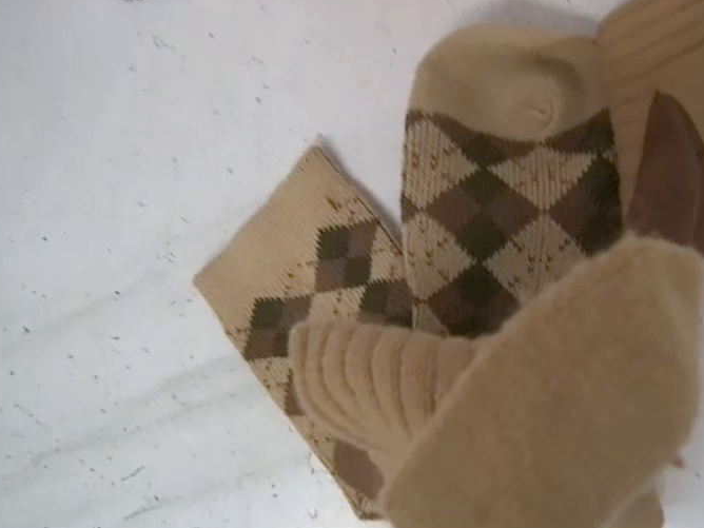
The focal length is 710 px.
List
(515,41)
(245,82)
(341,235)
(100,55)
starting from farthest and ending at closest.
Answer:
(100,55), (245,82), (341,235), (515,41)

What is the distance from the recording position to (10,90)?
35.8 cm

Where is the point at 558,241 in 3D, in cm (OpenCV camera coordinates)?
(6.6, -0.7, 21.6)

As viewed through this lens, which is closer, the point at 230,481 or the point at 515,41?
the point at 515,41

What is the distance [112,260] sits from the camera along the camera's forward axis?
33.0 cm

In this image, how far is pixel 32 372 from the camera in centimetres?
35.2

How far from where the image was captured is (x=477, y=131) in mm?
227

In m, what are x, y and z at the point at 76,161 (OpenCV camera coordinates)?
(-0.117, -0.043, 0.339)

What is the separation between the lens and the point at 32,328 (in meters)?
0.352

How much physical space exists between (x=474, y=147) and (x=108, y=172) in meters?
0.178

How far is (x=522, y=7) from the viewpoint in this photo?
0.243m

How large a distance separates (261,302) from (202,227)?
42 millimetres

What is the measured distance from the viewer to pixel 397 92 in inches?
10.43

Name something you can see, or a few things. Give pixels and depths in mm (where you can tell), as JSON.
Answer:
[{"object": "argyle sock", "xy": [504, 213], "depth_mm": 219}, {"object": "plain tan sock", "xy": [547, 427]}]

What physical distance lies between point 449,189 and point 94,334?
0.186m

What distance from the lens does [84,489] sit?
33.7 centimetres
